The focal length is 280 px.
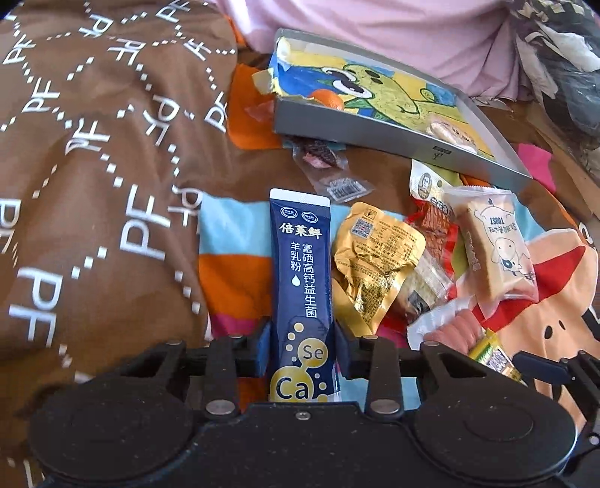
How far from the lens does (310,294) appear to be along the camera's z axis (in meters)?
0.146

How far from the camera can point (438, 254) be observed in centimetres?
23.0

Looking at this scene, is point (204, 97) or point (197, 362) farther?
point (204, 97)

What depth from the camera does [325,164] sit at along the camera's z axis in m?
0.233

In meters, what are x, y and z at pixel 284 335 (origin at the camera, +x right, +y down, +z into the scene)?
(-0.009, 0.037, 0.133)

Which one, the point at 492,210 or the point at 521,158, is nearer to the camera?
the point at 492,210

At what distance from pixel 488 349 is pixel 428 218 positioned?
4.95 inches

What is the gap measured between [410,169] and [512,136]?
0.276 m

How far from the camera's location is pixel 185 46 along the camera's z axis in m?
0.169

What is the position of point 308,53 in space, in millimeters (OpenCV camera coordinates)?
(8, -309, 341)

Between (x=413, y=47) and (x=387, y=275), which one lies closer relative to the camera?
(x=387, y=275)

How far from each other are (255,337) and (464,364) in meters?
0.080

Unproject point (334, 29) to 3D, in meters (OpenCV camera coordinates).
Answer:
(0.049, -0.354, 0.324)

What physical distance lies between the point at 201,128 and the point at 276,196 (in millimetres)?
85

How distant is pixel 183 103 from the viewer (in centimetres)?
16.9

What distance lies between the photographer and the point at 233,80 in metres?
0.238

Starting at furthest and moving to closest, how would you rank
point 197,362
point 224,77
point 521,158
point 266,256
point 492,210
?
1. point 521,158
2. point 492,210
3. point 224,77
4. point 266,256
5. point 197,362

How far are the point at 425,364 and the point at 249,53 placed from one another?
0.380 metres

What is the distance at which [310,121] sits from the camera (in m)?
0.213

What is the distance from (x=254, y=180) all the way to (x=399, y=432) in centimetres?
20.3

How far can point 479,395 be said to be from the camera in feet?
0.187

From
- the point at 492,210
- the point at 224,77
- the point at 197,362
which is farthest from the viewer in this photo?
the point at 492,210

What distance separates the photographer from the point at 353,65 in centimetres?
35.7
